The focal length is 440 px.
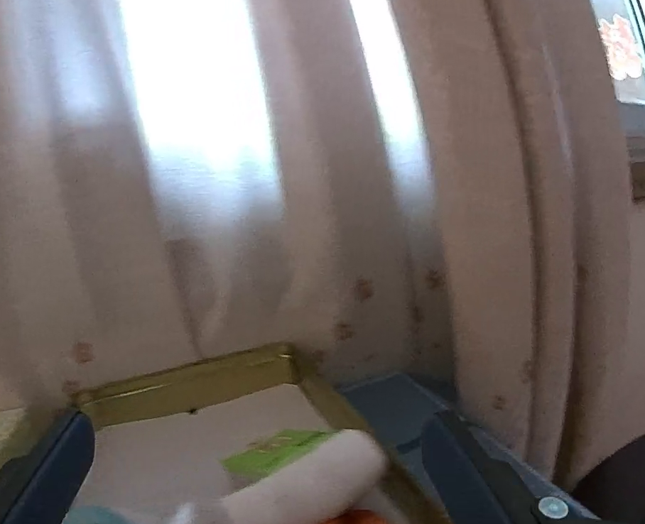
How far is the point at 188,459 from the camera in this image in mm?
283

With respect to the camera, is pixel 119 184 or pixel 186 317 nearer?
pixel 119 184

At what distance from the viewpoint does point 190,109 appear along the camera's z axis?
0.302m

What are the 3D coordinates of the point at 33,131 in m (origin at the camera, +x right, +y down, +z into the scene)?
(-0.205, -0.101, 0.256)

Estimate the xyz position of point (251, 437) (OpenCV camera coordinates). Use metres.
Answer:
(-0.051, 0.131, 0.305)

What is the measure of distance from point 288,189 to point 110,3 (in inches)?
8.30

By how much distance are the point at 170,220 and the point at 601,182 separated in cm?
35.8

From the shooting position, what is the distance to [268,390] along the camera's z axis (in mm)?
369

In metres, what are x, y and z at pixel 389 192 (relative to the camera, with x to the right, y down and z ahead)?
(0.055, -0.056, 0.347)

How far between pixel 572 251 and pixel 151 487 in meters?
0.321

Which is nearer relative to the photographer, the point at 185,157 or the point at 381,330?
the point at 185,157

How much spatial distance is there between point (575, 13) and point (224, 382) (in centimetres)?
45.2

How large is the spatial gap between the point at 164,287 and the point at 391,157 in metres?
0.207

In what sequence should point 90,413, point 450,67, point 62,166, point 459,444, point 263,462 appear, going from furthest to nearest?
point 90,413
point 62,166
point 450,67
point 263,462
point 459,444

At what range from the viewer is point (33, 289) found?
0.282 m

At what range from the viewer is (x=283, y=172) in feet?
1.073

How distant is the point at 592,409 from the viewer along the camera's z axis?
0.352 m

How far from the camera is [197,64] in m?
0.297

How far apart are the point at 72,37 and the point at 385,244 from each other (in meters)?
0.295

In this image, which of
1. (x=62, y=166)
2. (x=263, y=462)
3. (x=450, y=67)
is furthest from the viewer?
(x=62, y=166)

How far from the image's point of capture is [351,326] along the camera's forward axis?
0.361 meters

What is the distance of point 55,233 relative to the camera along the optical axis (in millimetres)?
279

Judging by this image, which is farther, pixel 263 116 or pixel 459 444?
pixel 263 116
